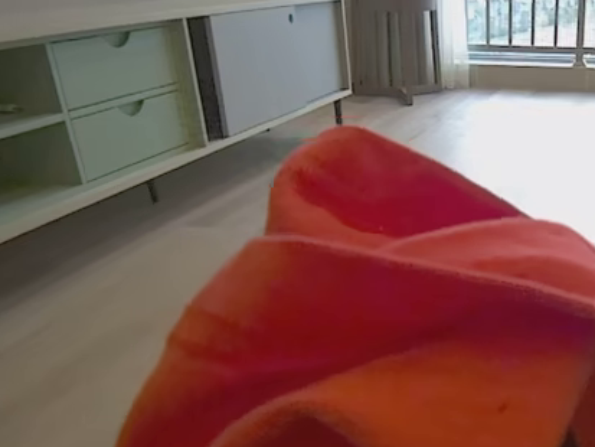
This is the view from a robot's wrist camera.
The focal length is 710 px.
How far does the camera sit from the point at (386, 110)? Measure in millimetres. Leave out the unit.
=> 3359
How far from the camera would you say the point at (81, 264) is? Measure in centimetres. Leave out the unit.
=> 185.7
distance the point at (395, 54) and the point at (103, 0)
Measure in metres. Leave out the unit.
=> 1.645
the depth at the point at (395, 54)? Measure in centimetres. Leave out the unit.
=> 359.0
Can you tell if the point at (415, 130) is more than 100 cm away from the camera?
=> Yes.
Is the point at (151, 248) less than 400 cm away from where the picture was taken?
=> Yes.
